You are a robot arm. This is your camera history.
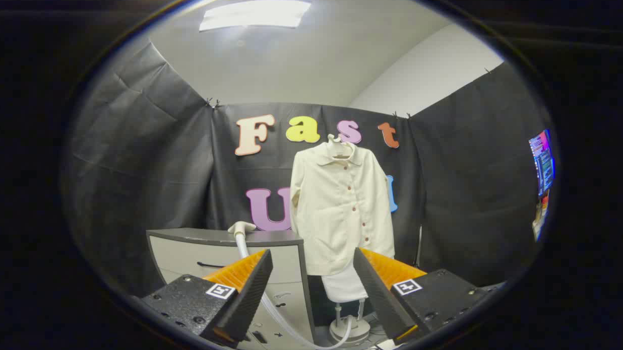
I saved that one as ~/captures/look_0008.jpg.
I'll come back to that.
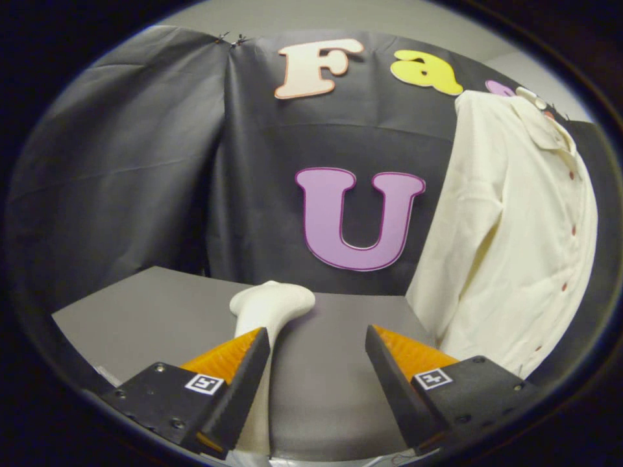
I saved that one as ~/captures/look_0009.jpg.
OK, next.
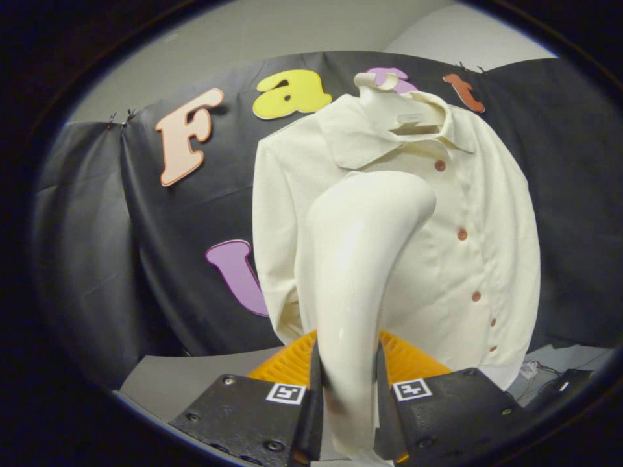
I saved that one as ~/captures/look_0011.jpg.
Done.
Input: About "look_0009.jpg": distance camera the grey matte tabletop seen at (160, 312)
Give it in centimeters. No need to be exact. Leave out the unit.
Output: 21
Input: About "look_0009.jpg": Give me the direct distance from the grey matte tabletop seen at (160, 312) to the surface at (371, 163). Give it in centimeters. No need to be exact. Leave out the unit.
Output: 53
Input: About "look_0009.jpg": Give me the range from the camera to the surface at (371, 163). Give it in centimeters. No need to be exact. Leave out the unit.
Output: 47
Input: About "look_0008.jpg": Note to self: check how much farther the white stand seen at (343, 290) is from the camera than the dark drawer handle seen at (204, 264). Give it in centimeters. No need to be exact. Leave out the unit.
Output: 12
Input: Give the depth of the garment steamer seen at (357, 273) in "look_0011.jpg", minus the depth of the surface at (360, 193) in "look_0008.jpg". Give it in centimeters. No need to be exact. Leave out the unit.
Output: -56
